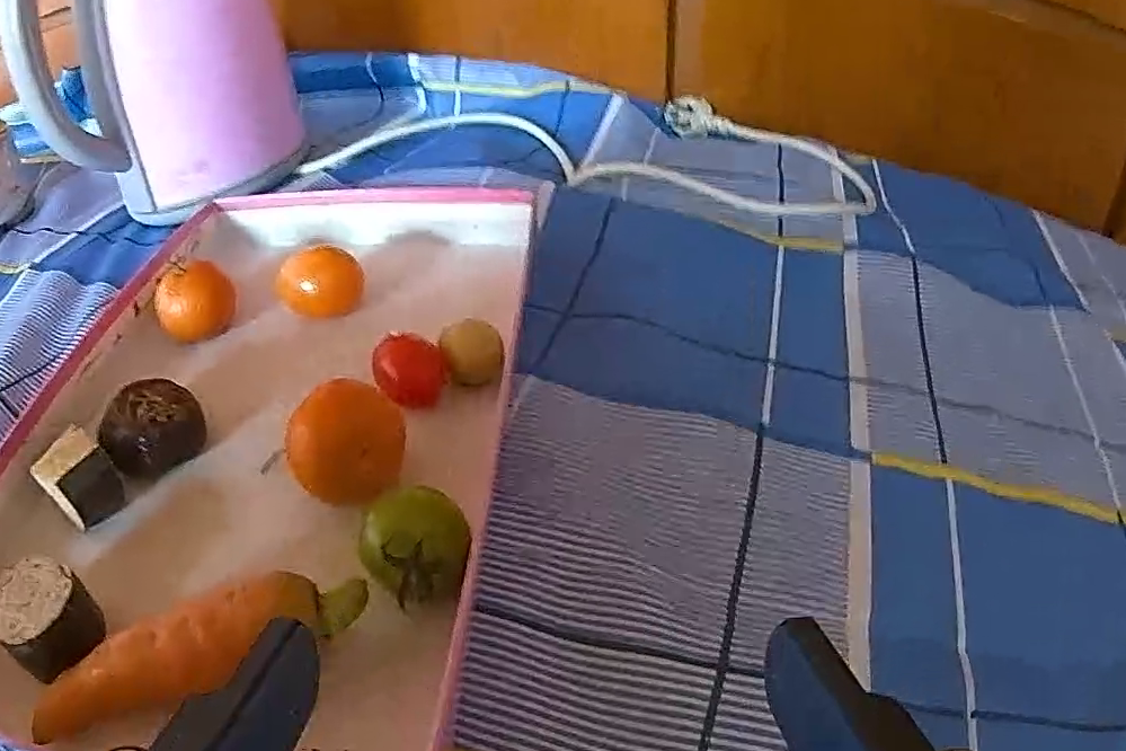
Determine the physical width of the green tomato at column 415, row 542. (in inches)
1.2 inches.
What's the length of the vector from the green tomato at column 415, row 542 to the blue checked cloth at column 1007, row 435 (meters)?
0.250 meters.
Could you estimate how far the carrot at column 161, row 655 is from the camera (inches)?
6.2 inches.
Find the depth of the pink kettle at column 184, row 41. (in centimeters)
33.0 centimeters.
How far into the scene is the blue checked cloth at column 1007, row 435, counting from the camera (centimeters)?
25.4 centimeters.
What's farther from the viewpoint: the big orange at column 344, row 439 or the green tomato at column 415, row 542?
The big orange.
